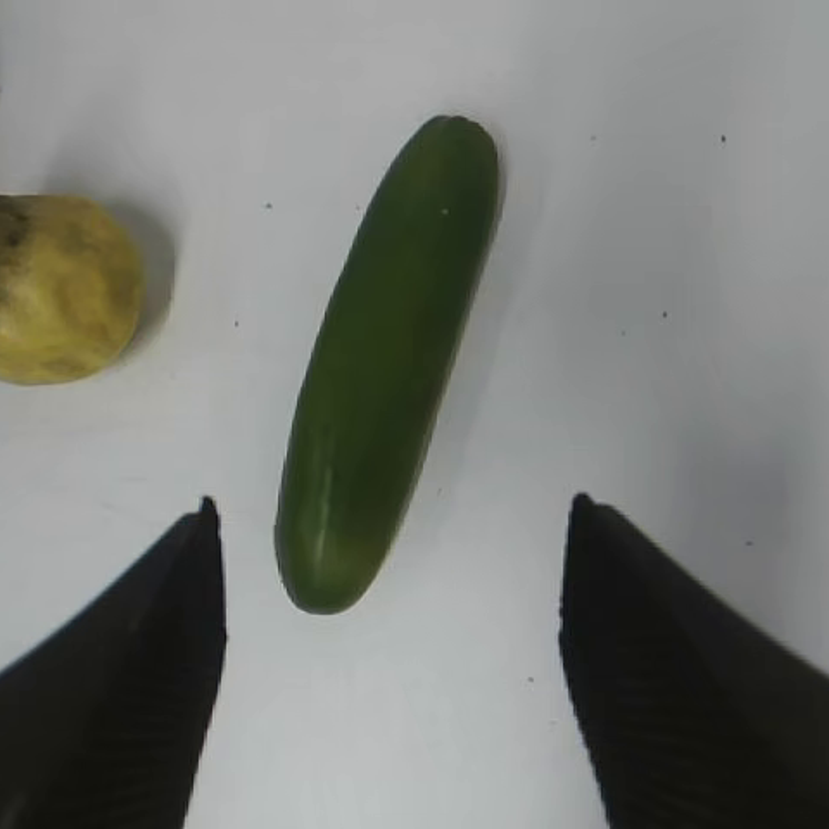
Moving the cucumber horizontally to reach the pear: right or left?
Left
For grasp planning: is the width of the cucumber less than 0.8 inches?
No
